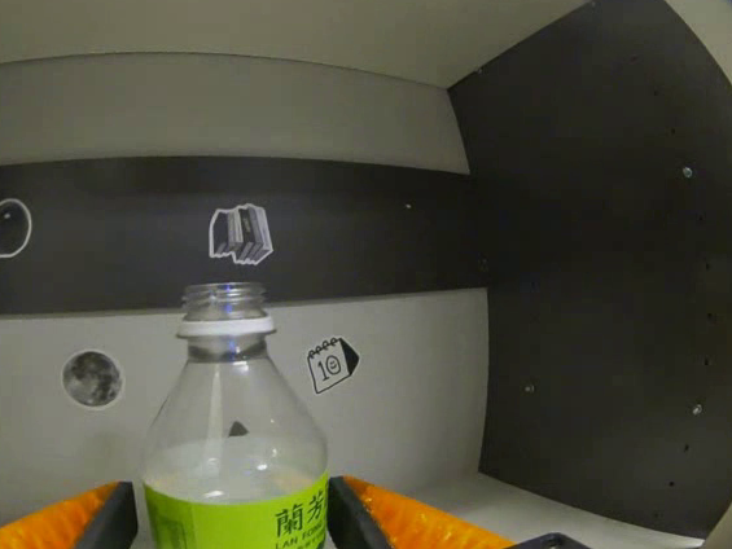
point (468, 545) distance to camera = 9.6 centimeters
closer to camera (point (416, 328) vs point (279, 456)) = point (279, 456)
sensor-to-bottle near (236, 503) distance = 9.6 centimeters
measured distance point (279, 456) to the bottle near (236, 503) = 2.0 centimeters
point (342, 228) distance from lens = 31.1 centimeters
